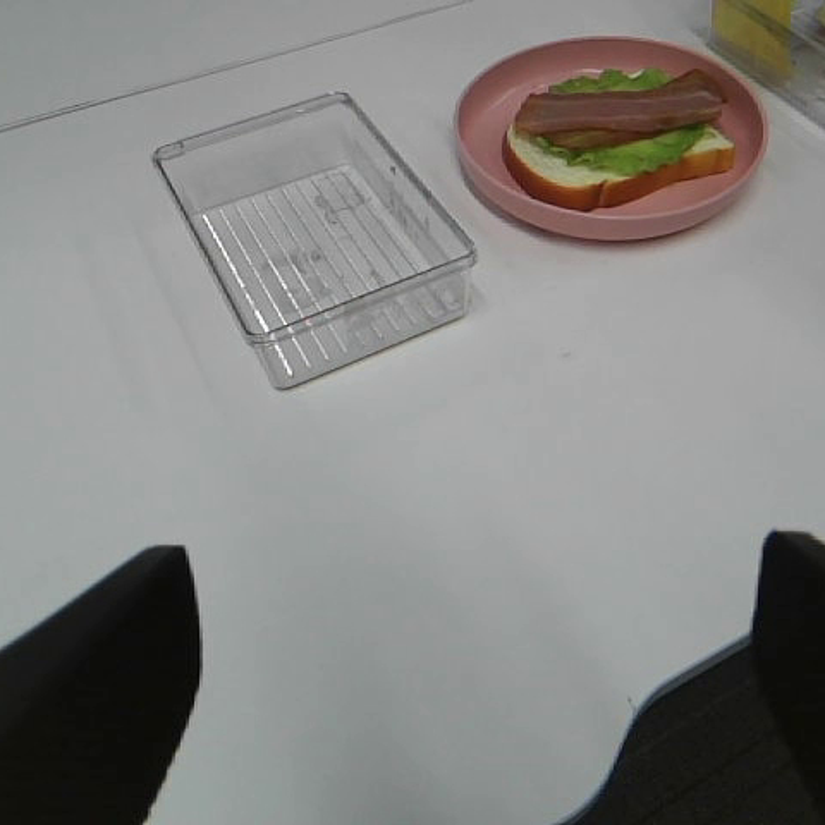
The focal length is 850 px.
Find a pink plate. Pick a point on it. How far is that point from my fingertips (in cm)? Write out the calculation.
Where the fingertips would meet: pixel (470, 597), depth ≈ 12.1 cm
Pink plate: pixel (487, 107), depth ≈ 61.7 cm
Ahead = object depth − fingertip depth = 61.7 − 12.1 = 49.6 cm
Right of the fingertips ≈ 1.2 cm
Down from the fingertips ≈ -22.6 cm
Straight-line distance = √(ahead² + right² + down²) = √(49.6² + 1.2² + (-22.6)²) = 54.5 cm
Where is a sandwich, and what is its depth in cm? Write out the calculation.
Pixel: (598, 141)
Edge pixels: (506, 162), (720, 111)
Size in the image = √((720 − 506)² + (162 − 111)²) = 220 px
Actual size ≈ 14.5 cm
Depth = focal length × actual size ÷ size in the image = 850 × 14.5 ÷ 220 = 56.0 cm
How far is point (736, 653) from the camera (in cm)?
37.4
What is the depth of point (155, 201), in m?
0.576
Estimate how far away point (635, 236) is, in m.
0.525
